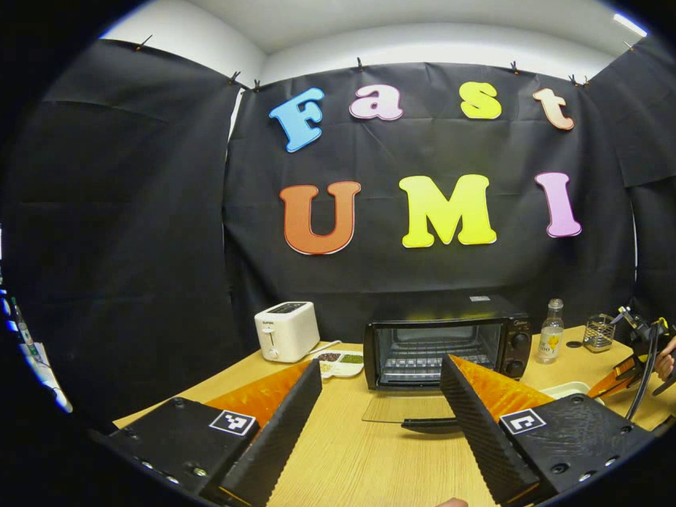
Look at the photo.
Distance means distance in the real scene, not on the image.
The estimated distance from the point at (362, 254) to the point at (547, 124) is 100.0 cm.
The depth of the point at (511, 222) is 72.0 cm.
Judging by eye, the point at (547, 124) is 65.3 cm from the camera.
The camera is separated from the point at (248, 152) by 95.0 cm.
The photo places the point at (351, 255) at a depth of 87.8 cm.
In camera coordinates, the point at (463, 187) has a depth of 77.4 cm.
